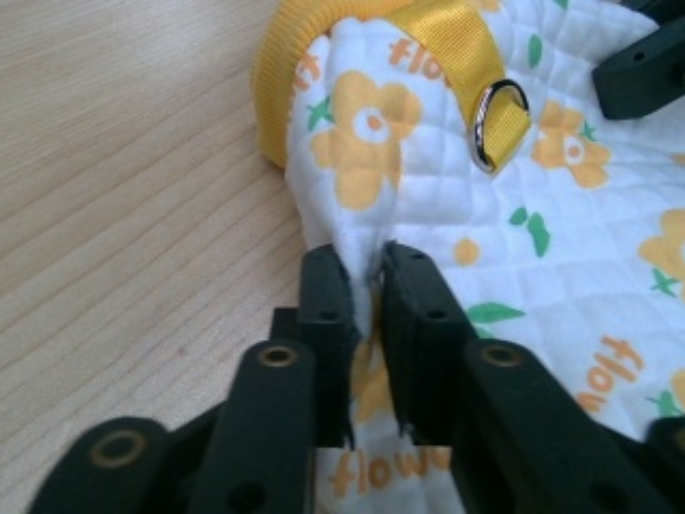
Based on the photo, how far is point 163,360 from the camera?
0.122 meters

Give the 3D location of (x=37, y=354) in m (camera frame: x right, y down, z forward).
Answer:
(-0.080, 0.025, 0.116)

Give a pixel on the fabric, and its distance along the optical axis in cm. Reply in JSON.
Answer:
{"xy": [369, 281], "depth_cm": 9.4}

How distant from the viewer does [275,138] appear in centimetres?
12.8

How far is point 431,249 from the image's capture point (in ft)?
0.334

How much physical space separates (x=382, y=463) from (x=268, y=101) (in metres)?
0.088

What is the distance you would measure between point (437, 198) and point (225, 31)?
133 millimetres

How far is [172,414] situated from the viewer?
0.382 feet

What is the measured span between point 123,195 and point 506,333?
0.117 metres

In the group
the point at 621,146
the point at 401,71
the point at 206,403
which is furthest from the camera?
the point at 621,146

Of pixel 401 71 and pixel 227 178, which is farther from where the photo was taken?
pixel 227 178

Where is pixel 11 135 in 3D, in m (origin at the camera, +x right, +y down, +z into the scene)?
(-0.107, -0.039, 0.143)

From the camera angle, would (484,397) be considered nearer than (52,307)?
Yes

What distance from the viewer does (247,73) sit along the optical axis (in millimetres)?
176

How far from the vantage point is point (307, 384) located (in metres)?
0.063

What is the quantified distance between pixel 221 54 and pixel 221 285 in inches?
3.86

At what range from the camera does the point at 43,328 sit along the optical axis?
4.68 inches

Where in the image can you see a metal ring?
(499, 116)

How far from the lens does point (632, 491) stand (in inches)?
1.84
